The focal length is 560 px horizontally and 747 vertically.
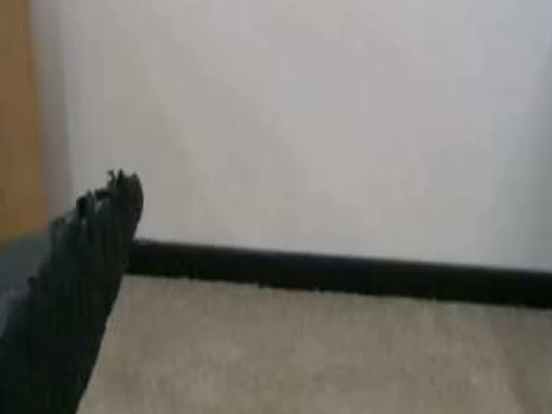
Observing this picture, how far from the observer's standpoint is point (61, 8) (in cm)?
87.2

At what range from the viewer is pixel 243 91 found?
871 mm

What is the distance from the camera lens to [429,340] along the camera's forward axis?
81.9 cm

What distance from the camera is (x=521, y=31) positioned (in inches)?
31.41

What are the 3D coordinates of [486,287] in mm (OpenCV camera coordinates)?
(350, 100, 898)

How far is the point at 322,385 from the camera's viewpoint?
73.8 cm

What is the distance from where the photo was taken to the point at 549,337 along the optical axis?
831 millimetres

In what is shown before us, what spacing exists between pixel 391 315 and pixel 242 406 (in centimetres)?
28.6

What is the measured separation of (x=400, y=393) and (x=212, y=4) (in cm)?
49.9

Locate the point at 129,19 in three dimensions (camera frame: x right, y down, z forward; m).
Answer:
(-0.217, -0.213, 0.865)

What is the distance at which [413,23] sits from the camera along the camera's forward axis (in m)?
0.816

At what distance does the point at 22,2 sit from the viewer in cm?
77.8

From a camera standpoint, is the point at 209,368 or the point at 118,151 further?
the point at 118,151

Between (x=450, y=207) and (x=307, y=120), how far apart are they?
25.1 cm

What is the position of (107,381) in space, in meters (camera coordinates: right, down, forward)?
(-0.213, 0.168, 0.745)

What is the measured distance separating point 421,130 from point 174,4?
401 millimetres

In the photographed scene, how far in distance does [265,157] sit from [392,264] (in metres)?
0.244

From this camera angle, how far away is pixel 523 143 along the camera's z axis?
2.751 feet

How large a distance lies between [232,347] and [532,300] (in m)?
0.495

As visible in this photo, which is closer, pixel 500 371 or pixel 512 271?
pixel 500 371
